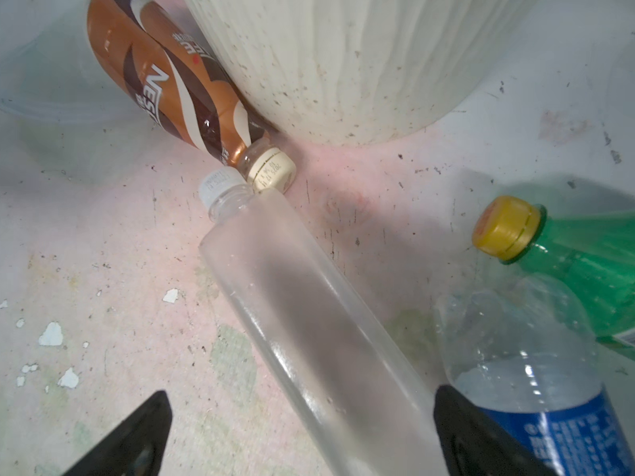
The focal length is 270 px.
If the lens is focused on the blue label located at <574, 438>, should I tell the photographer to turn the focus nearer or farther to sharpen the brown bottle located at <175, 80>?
farther

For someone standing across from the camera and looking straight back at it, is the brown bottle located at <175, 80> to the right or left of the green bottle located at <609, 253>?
right

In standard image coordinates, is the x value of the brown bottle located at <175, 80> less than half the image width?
yes

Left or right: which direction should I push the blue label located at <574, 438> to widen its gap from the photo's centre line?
right

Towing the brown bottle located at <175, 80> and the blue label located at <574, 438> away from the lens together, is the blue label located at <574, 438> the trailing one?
yes

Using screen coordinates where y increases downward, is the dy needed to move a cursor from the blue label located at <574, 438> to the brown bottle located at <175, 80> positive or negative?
negative

